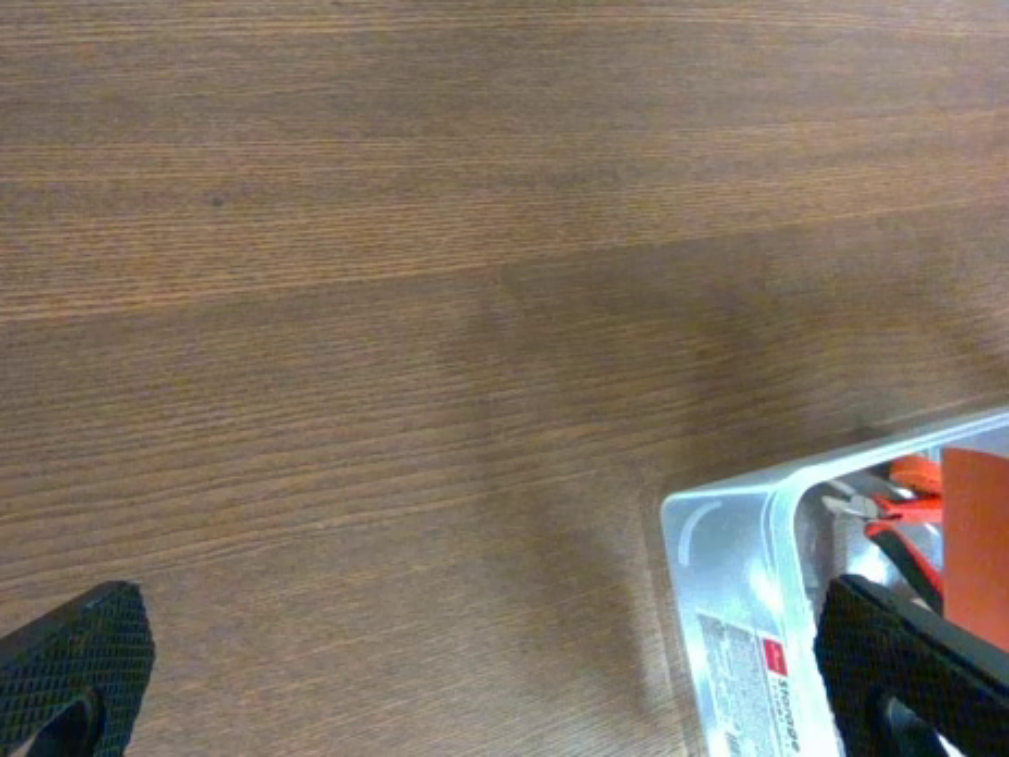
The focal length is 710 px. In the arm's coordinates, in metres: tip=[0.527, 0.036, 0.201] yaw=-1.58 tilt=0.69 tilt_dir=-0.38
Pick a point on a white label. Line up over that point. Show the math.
White label: pixel (751, 681)
Spot straight below the gripper: (338, 535)
Error right in the picture ≈ 0.157 m
Error up in the picture ≈ -0.055 m
Picture right, in the arm's axes = (cos(yaw), sin(yaw)) = (cos(-1.58), sin(-1.58)) = (-0.009, -1.000)
Picture up, in the arm's axes = (-sin(yaw), cos(yaw)) = (1.000, -0.009)
Move = error right × picture right + error up × picture up = 0.157 × (-0.009, -1.000) + (-0.055) × (1.000, -0.009) = (-0.056, -0.157) m
Target = tip + move = (0.527, 0.036) + (-0.056, -0.157) = (0.471, -0.121) m
Length of the move = √((-0.056)² + (-0.157)²) = 0.167 m
Already lined up (within 0.02 m)? 0.167 ≥ 0.02, so no
